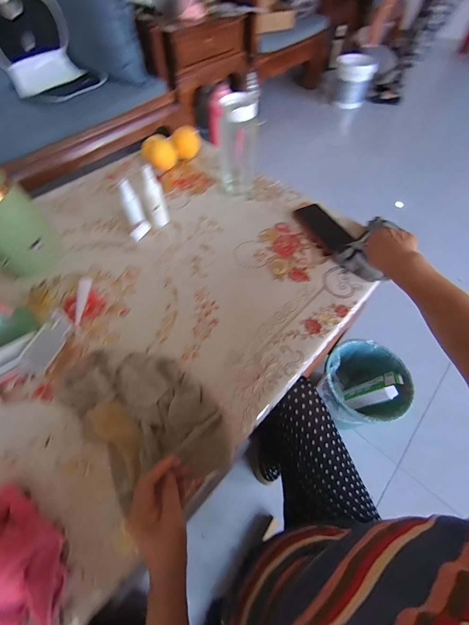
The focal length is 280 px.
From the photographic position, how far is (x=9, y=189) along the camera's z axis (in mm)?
510

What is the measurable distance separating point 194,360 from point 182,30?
77.41 inches

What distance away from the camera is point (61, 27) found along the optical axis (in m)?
1.277

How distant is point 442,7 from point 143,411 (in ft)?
8.283

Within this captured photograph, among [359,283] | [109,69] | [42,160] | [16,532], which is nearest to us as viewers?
[16,532]

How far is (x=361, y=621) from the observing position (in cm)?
22.9

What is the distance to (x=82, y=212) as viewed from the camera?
2.299ft

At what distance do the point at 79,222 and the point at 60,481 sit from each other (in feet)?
1.850

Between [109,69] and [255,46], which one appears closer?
[109,69]

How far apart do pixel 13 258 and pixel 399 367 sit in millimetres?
962

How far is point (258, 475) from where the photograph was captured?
824 mm

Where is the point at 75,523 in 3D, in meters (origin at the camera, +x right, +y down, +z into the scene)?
(-0.214, 0.284, 0.374)

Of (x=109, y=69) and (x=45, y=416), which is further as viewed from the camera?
(x=109, y=69)

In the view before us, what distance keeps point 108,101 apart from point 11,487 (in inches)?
69.80

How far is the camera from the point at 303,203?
72.1 centimetres

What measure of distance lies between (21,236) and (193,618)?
0.933m

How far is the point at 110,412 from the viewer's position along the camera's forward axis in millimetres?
436

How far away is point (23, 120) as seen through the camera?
1.445 m

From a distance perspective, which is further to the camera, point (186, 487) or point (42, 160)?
point (42, 160)

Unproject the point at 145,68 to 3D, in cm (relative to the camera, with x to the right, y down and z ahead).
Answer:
(-42.8, -117.1, 133.6)

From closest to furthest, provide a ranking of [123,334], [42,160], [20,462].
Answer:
[20,462]
[123,334]
[42,160]

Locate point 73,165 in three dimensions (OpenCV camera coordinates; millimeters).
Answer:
(-971, -888, 1677)

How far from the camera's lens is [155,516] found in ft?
1.056
